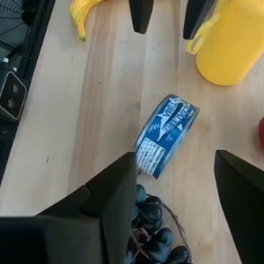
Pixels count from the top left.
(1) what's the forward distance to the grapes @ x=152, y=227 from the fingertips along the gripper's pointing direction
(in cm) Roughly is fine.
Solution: 10 centimetres
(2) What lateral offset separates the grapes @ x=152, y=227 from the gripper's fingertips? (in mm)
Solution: left: 16 millimetres
